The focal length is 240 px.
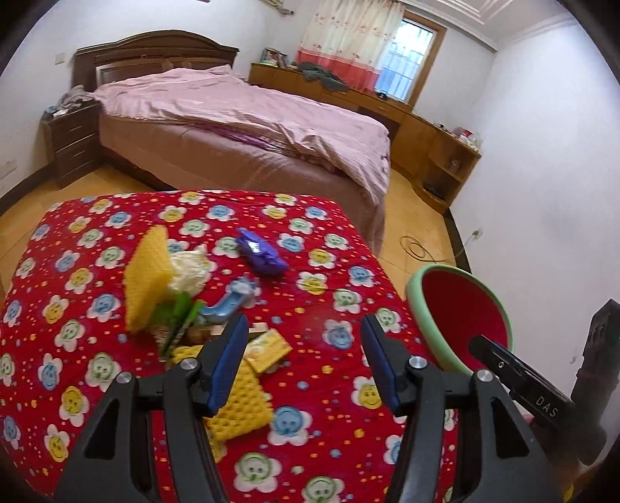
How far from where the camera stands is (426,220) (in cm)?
201.2

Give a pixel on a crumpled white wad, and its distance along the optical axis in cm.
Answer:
(190,267), 20.3 cm

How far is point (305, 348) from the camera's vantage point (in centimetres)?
22.6

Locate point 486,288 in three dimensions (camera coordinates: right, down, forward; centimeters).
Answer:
(35.7, 6.6, 37.4)

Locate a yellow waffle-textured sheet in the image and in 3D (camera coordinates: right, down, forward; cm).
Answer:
(240, 406), at (-5.0, 11.4, 14.8)

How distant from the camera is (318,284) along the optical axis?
292mm

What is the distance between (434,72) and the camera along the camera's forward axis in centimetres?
217.6

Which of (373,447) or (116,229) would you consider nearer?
(373,447)

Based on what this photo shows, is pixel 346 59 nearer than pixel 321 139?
No

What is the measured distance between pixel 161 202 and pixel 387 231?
1531 millimetres

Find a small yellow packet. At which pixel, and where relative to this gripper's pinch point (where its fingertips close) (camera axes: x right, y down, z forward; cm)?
(267, 348), offset (-3.4, 4.7, 6.7)

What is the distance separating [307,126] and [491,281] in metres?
1.371

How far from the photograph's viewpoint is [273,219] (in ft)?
1.196

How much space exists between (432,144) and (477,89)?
52.85 inches

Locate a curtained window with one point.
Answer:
(399, 58)

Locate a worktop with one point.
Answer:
(97, 372)

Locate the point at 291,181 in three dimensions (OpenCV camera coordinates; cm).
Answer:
(-5.9, -27.6, 85.6)

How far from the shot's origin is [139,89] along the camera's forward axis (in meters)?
1.065

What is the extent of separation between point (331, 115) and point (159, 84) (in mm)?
1385

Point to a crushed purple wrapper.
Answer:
(260, 257)

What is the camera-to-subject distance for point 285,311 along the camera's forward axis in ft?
0.827

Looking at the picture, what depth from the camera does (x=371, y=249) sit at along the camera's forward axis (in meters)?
0.907

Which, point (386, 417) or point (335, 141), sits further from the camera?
point (335, 141)
